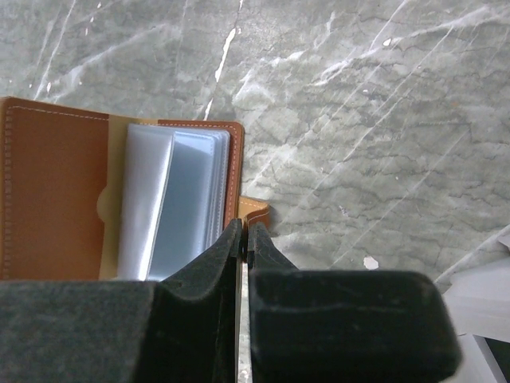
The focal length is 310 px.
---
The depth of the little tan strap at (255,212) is 0.175 m.
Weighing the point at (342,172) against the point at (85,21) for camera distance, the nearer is the point at (342,172).
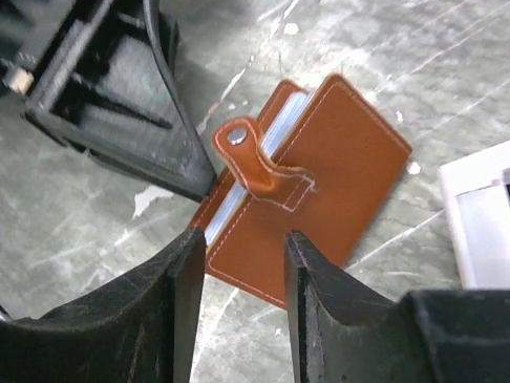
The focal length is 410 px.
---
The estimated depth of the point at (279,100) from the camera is 0.204 m.
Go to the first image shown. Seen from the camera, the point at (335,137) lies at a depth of 0.163 m.
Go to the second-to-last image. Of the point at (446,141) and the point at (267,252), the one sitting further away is the point at (446,141).
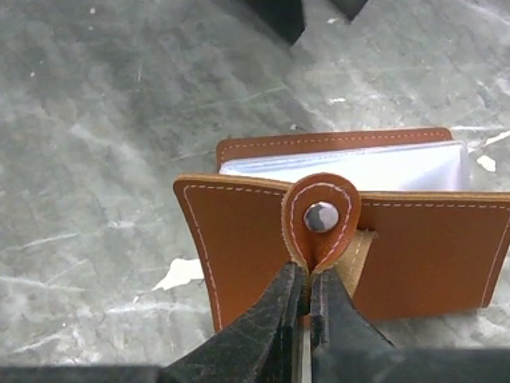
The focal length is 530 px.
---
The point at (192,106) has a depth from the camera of 0.252 m.
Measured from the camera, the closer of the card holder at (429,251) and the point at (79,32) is the card holder at (429,251).
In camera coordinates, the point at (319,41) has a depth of 0.259 m.
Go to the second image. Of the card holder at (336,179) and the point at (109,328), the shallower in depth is the point at (109,328).
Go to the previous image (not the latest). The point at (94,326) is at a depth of 0.062 m.
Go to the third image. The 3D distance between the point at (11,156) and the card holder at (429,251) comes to 0.190 m.
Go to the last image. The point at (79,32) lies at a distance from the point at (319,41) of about 0.120 m.
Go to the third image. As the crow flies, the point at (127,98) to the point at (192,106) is 0.031 m.
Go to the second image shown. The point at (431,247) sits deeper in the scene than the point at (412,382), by 0.175 m.
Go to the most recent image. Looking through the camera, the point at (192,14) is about 0.275 m away.
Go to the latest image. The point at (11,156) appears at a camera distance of 0.252 m.
